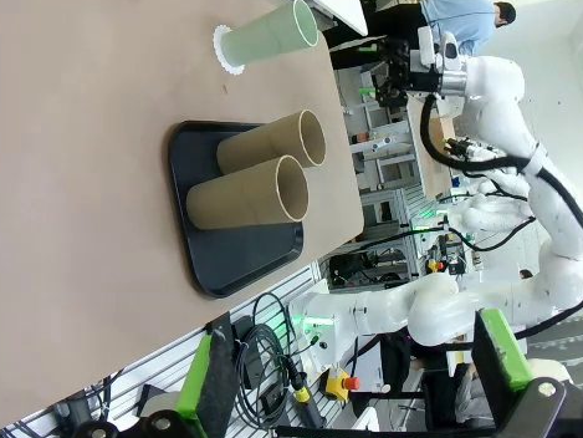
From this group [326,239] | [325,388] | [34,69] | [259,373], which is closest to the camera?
[34,69]

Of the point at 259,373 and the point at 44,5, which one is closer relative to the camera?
the point at 44,5

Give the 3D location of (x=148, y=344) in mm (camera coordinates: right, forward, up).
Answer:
(-179, 527, -156)

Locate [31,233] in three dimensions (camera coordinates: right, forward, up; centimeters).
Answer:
(-26.7, 40.7, -1.7)

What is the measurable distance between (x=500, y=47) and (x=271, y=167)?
184.85 inches

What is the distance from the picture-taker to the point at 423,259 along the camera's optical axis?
8.407 feet

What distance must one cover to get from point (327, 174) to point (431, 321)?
16.99 inches

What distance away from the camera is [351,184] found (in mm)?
1221

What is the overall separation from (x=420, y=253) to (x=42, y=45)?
2375 mm

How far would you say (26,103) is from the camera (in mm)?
412

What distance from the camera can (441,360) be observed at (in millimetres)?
2745

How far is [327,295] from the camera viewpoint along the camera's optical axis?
1.21m

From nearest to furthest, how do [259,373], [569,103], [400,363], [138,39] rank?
1. [138,39]
2. [259,373]
3. [400,363]
4. [569,103]

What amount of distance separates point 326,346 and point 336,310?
105 millimetres

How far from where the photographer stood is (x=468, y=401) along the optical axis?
9.307 feet

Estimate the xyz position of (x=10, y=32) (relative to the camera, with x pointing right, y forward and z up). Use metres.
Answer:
(-0.310, 0.391, 0.196)

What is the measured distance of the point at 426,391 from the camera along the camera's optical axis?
3.03m

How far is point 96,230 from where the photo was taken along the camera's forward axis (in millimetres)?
484

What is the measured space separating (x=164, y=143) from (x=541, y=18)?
14.076ft

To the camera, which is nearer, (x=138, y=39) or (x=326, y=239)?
(x=138, y=39)

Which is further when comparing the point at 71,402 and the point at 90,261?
the point at 71,402

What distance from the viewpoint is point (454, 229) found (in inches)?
97.74

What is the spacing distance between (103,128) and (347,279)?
8.138 feet
